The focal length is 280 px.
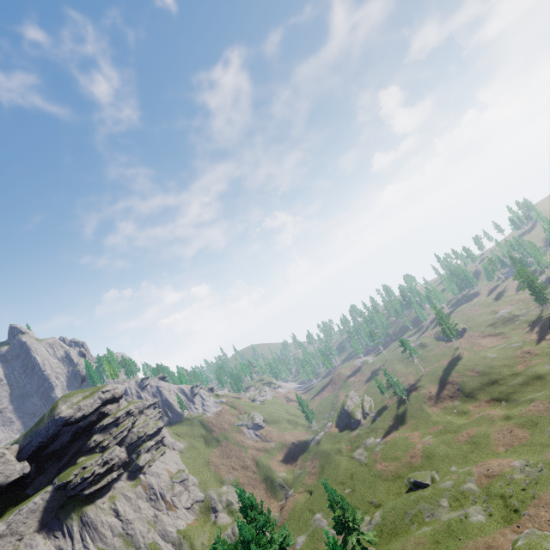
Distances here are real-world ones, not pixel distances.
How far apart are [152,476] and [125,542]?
1292 centimetres

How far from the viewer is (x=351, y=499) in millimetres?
51406

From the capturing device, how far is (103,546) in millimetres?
54281

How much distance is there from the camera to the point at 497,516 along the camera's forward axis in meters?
30.5

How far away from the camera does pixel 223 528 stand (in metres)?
61.1

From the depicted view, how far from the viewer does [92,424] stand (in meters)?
66.3

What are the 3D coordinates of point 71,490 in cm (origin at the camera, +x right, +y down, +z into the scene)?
(-4238, 4489, 5734)

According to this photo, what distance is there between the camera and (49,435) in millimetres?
61438

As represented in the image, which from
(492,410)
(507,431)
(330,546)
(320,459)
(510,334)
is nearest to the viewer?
(330,546)

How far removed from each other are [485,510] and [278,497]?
167 feet

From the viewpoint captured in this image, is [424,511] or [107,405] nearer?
[424,511]

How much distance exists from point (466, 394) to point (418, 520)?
3786 cm

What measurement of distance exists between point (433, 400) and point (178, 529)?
216 ft

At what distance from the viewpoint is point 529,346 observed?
211 ft

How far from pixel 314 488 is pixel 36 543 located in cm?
5403

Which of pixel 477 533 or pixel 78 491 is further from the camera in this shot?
pixel 78 491

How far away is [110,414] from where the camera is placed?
233 ft

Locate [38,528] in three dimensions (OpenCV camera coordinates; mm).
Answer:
(-45683, 49000, 53062)

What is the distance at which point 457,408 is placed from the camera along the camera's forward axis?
6328 centimetres

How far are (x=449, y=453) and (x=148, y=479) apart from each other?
66653 millimetres

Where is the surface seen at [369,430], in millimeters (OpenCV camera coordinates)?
(24146, 39802, 70562)

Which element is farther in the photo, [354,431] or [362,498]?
[354,431]

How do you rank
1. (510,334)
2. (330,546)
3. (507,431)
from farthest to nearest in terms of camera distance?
(510,334)
(507,431)
(330,546)
